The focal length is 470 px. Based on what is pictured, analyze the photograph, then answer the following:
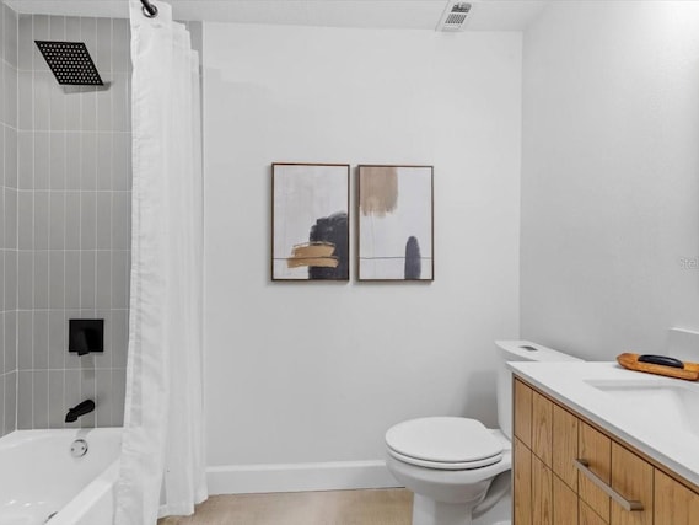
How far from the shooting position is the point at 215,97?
232cm

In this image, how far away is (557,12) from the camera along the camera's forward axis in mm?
2090

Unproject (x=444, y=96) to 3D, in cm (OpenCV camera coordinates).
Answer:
(49, -86, 242)

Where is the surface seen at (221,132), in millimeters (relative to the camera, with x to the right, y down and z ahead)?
(-639, -651, 2326)

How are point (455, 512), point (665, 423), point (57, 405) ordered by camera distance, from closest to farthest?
1. point (665, 423)
2. point (455, 512)
3. point (57, 405)

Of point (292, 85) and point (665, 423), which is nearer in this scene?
point (665, 423)

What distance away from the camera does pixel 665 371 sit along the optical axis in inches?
49.1

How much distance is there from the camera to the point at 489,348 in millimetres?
2468

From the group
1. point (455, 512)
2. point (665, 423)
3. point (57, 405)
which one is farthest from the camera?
point (57, 405)

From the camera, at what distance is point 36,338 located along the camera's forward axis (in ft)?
7.35

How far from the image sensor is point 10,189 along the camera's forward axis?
2159mm

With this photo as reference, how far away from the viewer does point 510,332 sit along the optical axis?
2471mm

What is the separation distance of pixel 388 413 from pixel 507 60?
6.36 feet

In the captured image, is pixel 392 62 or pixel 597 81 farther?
pixel 392 62

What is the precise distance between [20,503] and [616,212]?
266 cm

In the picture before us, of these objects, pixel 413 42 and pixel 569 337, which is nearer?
pixel 569 337

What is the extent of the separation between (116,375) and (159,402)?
69 centimetres

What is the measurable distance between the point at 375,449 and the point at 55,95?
2.36 m

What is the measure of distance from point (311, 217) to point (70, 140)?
1.22 m

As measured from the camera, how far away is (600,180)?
176 cm

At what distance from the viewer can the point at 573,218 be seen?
1948mm

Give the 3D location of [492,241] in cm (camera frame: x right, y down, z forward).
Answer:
(75, -11, 246)

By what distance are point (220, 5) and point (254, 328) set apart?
5.06 ft
